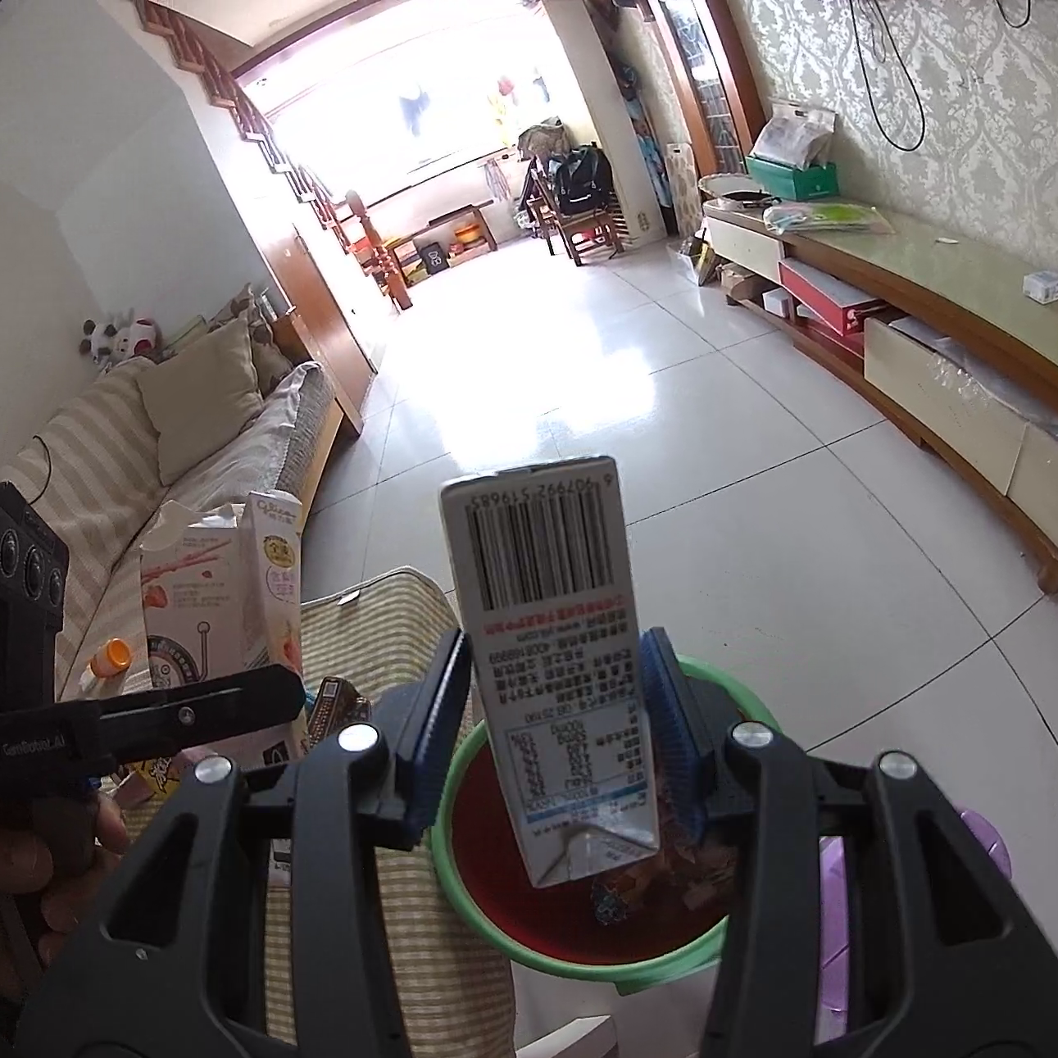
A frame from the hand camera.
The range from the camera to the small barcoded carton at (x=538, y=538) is 11 centimeters.
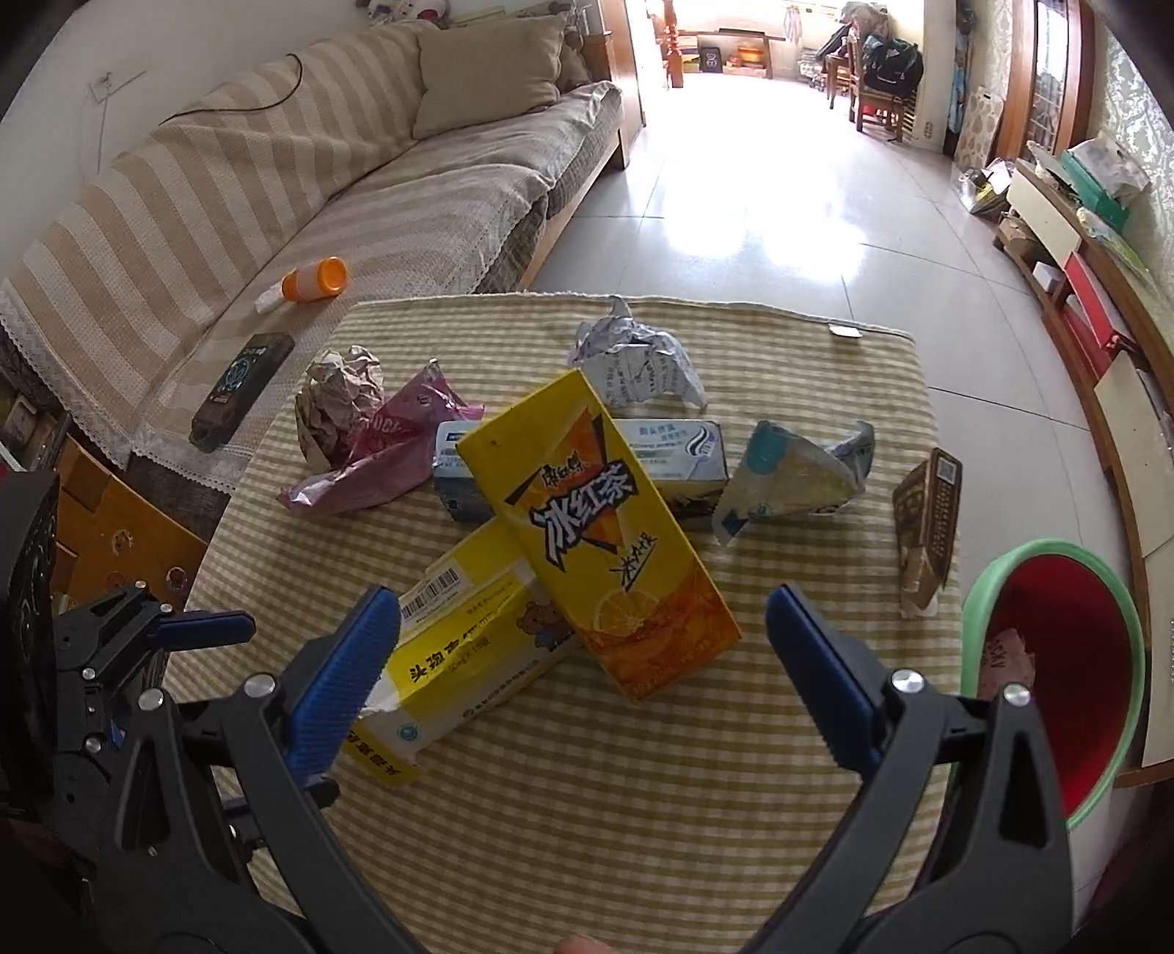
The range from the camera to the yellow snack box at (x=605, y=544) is 17 centimeters.
